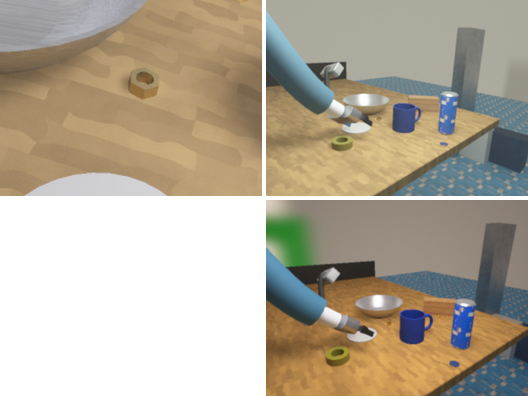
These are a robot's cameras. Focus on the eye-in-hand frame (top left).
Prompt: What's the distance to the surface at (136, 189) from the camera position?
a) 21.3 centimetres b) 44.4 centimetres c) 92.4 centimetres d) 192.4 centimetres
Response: a) 21.3 centimetres

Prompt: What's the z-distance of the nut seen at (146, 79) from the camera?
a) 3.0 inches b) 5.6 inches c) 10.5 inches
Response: c) 10.5 inches

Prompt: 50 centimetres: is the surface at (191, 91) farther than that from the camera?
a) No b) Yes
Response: a) No

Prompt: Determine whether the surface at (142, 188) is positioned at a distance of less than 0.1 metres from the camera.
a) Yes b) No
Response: b) No

